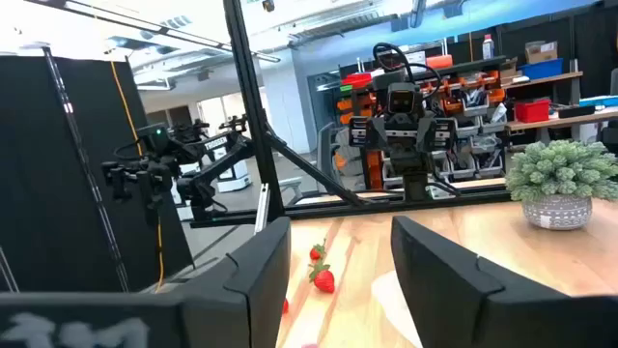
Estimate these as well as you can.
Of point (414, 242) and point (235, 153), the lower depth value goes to point (414, 242).
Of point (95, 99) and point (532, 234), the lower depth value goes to point (532, 234).
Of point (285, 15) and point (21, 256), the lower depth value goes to point (21, 256).
